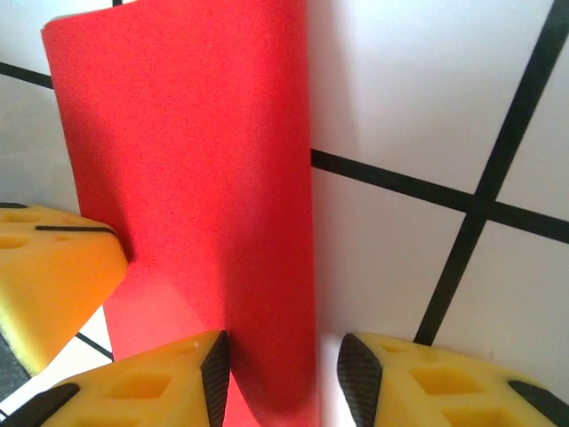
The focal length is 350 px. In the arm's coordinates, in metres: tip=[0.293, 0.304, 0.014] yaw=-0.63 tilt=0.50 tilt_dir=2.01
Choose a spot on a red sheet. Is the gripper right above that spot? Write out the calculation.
Red sheet: pixel (182, 93)
Where the gripper would land: (292, 346)
Error right in the image ~ -0.027 m
Error up in the image ~ 0.066 m
Image right, in the arm's axes = (cos(yaw), sin(yaw)) = (cos(-0.63), sin(-0.63)) = (0.808, -0.589)
Image up, in the arm's axes = (-sin(yaw), cos(yaw)) = (0.589, 0.808)
Move = error right * image right + error up * image up = -0.027 * (0.808, -0.589) + 0.066 * (0.589, 0.808) = (0.017, 0.069) m
New position = tip + move = (0.293, 0.304) + (0.017, 0.069) = (0.310, 0.373) m
Distance to move = sqrt(0.017**2 + 0.069**2) = 0.071 m
Lined up (within 0.02 m)? 0.071 >= 0.02, so no
